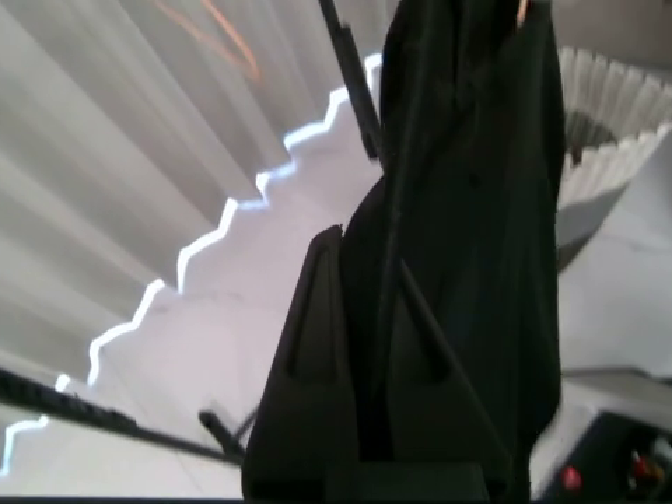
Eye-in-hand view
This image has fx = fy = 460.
**What is the distance between the camera and the point at 65,385, in metres? Return JSON.**
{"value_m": 1.39}

**What is the depth value of the point at 276,128, in metres? Return JSON.**
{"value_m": 1.57}

**Camera-to-point at 639,287 range, in metres? Return JSON.**
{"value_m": 1.11}

